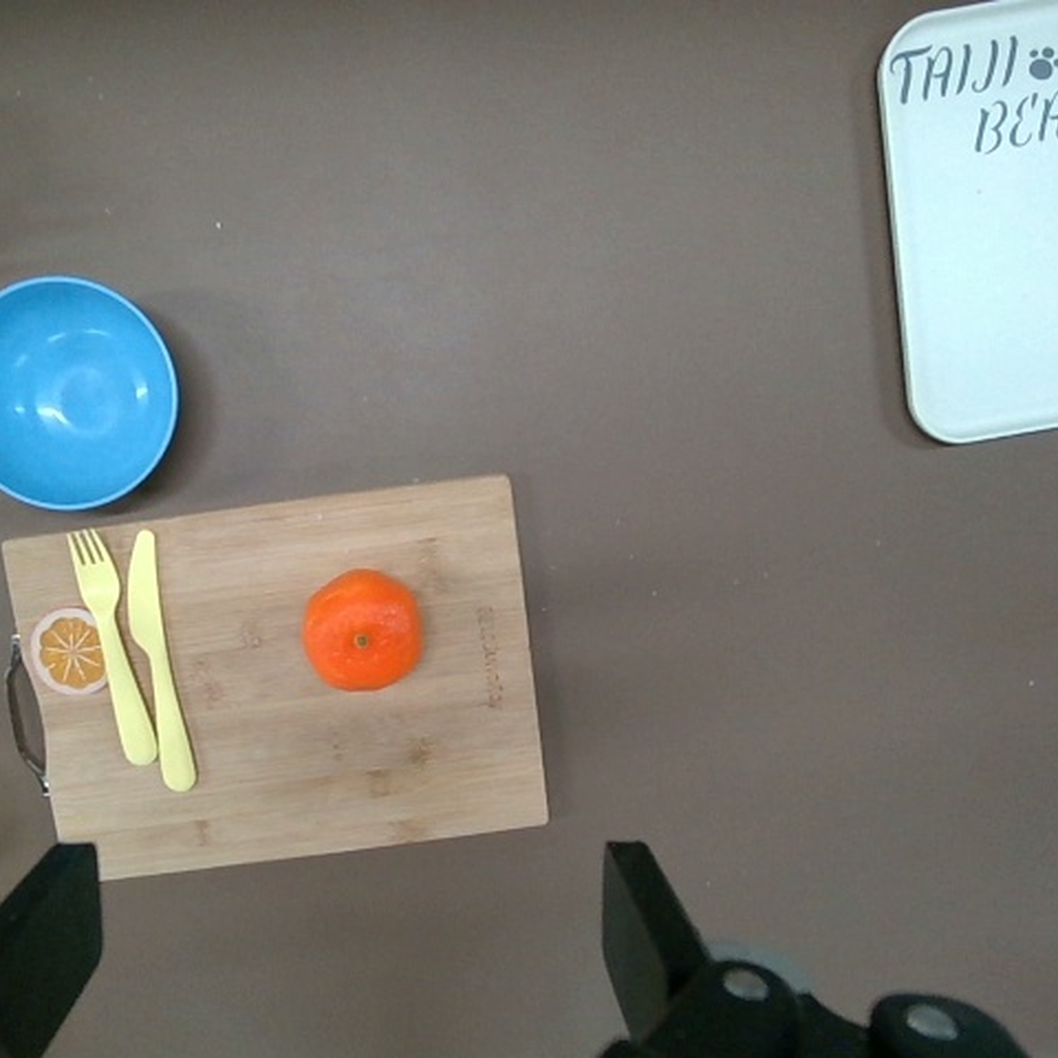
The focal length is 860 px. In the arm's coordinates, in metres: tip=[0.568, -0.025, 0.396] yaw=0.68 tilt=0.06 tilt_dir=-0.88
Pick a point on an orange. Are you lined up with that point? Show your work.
Orange: at (364, 640)
Where the gripper would land: (392, 544)
Error right in the picture ≈ -0.015 m
Error up in the picture ≈ -0.047 m
Picture right, in the arm's axes = (cos(yaw), sin(yaw)) = (cos(0.68), sin(0.68)) = (0.778, 0.629)
Picture up, in the arm's axes = (-sin(yaw), cos(yaw)) = (-0.629, 0.778)
Move = error right × picture right + error up × picture up = -0.015 × (0.778, 0.629) + (-0.047) × (-0.629, 0.778) = (0.018, -0.046) m
Target = tip + move = (0.568, -0.025) + (0.018, -0.046) = (0.586, -0.071) m
Distance to move = √(0.018² + (-0.046)²) = 0.049 m
Lined up (within 0.02 m)? 0.049 ≥ 0.02, so no
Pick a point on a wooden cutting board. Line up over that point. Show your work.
Wooden cutting board: at (316, 770)
Where the gripper would land: (392, 544)
Error right in the picture ≈ -0.053 m
Error up in the picture ≈ -0.150 m
Picture right, in the arm's axes = (cos(yaw), sin(yaw)) = (cos(0.68), sin(0.68)) = (0.778, 0.629)
Picture up, in the arm's axes = (-sin(yaw), cos(yaw)) = (-0.629, 0.778)
Move = error right × picture right + error up × picture up = -0.053 × (0.778, 0.629) + (-0.150) × (-0.629, 0.778) = (0.053, -0.150) m
Target = tip + move = (0.568, -0.025) + (0.053, -0.150) = (0.621, -0.175) m
Distance to move = √(0.053² + (-0.150)²) = 0.159 m
Lined up before the move (within 0.02 m)? 0.159 ≥ 0.02, so no
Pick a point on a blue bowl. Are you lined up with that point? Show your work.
Blue bowl: at (60, 375)
Where the gripper would land: (392, 544)
Error right in the picture ≈ -0.204 m
Error up in the picture ≈ 0.109 m
Picture right, in the arm's axes = (cos(yaw), sin(yaw)) = (cos(0.68), sin(0.68)) = (0.778, 0.629)
Picture up, in the arm's axes = (-sin(yaw), cos(yaw)) = (-0.629, 0.778)
Move = error right × picture right + error up × picture up = -0.204 × (0.778, 0.629) + 0.109 × (-0.629, 0.778) = (-0.227, -0.044) m
Target = tip + move = (0.568, -0.025) + (-0.227, -0.044) = (0.341, -0.069) m
Distance to move = √((-0.227)² + (-0.044)²) = 0.231 m
Lined up (within 0.02 m)? 0.231 ≥ 0.02, so no
